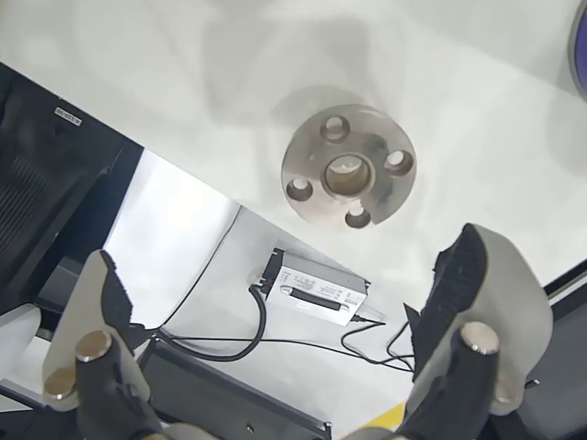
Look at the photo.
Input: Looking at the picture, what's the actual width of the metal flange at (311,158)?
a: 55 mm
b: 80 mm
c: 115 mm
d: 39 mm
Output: a
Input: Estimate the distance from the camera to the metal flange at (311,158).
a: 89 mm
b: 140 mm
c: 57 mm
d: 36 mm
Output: b
